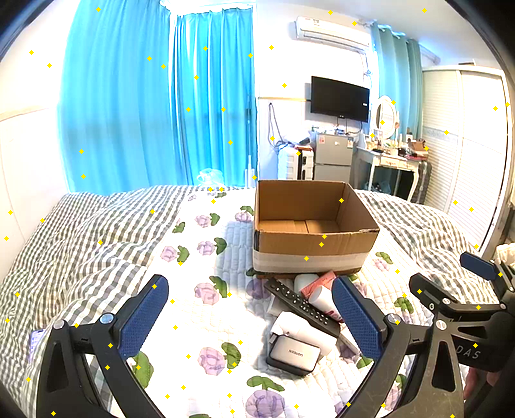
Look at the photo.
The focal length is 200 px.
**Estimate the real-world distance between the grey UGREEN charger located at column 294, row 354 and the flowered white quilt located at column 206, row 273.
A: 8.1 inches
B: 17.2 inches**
A

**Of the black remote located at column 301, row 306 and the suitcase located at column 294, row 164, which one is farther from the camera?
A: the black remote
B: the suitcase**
B

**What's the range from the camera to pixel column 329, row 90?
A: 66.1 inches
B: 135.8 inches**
A

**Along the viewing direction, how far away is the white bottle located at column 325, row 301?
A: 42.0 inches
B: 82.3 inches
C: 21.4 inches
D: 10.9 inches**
D

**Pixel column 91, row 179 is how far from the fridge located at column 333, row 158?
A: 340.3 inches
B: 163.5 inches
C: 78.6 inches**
C

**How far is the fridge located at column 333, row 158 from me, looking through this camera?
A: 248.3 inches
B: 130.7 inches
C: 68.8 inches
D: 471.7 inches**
C

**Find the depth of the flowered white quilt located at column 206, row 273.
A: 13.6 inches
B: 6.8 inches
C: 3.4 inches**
A

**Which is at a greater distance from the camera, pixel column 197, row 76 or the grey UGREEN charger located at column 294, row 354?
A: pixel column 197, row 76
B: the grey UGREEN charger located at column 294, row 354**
A

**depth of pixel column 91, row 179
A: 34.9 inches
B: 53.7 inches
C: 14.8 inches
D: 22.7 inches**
A

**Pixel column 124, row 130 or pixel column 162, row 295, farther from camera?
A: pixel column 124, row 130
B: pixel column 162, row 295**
A

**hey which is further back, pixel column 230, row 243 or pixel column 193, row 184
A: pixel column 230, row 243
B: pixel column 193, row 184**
B

